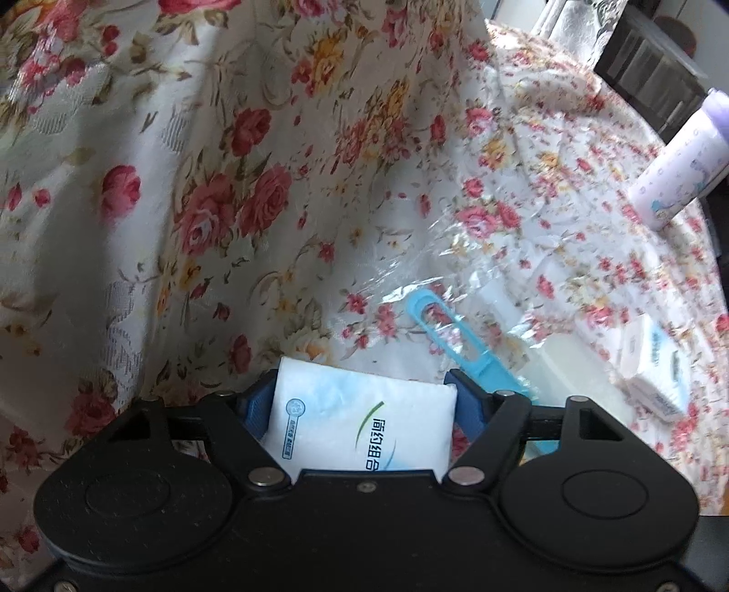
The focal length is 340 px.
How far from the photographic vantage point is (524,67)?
301mm

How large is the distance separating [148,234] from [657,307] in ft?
1.093

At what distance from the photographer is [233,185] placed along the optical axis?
0.327 ft

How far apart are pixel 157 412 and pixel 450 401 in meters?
0.096

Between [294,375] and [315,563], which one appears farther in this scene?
[294,375]

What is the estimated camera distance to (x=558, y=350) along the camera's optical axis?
14.8cm

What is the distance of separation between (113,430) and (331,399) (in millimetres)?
72

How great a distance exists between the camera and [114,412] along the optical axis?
8.0cm

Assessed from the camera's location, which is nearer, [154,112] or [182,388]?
[154,112]

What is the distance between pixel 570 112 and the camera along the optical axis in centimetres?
33.2

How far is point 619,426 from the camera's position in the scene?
0.068 metres

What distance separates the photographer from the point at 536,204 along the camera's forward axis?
0.762 feet

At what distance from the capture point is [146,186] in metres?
0.066

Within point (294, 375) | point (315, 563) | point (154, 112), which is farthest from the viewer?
point (294, 375)

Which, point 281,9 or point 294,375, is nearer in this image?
point 281,9

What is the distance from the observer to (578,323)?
0.622ft

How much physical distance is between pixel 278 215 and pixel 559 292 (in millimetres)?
178

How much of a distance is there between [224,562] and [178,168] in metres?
0.082

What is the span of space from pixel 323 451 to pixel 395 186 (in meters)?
0.149

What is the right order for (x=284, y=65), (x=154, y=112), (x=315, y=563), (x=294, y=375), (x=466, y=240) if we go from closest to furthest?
(x=315, y=563), (x=154, y=112), (x=284, y=65), (x=294, y=375), (x=466, y=240)

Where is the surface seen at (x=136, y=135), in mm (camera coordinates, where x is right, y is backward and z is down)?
(-55, -61, -38)

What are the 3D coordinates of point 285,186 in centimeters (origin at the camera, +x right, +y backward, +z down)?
(-3.1, -12.3, -4.2)

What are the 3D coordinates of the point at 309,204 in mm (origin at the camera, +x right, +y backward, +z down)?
(-25, -146, -41)
